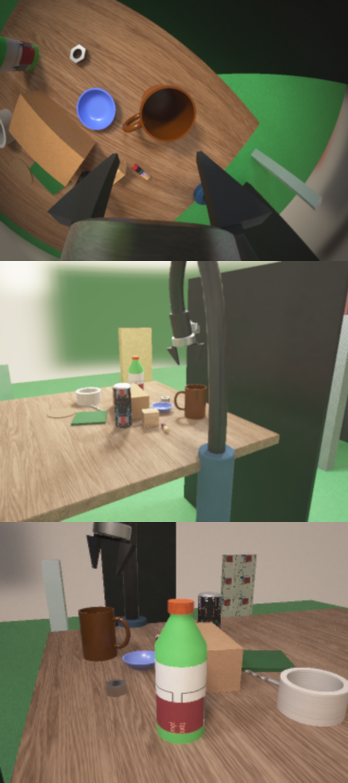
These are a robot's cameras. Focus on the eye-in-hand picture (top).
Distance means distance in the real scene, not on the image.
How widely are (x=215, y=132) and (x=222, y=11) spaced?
0.36 m

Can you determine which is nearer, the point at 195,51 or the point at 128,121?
the point at 128,121

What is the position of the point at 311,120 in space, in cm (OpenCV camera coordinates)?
(245.5, -17.6, 169.1)

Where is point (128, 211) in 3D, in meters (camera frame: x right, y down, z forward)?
(-0.136, 0.241, 0.360)

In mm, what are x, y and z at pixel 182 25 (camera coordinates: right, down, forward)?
(38, -471, 522)

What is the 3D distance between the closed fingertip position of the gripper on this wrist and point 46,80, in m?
0.31

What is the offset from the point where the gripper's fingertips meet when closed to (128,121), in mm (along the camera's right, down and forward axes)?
(-65, -37, 125)

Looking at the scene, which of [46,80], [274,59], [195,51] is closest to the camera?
[46,80]

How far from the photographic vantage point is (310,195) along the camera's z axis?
0.69 m

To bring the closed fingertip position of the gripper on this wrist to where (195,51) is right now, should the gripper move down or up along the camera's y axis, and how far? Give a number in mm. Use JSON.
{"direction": "up", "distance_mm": 463}

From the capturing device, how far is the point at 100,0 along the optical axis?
178 millimetres

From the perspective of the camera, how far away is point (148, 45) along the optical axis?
0.24m

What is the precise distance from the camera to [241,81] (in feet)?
3.87

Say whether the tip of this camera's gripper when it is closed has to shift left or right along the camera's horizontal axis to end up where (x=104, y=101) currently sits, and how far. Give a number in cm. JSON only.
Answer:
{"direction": "left", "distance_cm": 12.2}

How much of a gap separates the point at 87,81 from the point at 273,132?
1.91 m

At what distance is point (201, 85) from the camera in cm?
28.5

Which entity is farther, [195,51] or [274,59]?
[195,51]

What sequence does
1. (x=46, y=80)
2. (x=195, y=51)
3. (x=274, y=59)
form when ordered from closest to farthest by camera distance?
1. (x=46, y=80)
2. (x=274, y=59)
3. (x=195, y=51)

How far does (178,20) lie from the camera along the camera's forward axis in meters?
0.49

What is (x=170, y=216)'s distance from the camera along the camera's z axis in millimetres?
403

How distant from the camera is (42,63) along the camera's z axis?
0.19 m

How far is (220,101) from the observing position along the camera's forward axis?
0.31m

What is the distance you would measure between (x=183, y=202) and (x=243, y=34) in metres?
0.55

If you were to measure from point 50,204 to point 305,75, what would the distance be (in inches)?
35.10

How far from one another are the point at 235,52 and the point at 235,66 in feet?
0.39

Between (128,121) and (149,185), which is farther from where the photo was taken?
(149,185)

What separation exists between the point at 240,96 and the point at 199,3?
1.07m
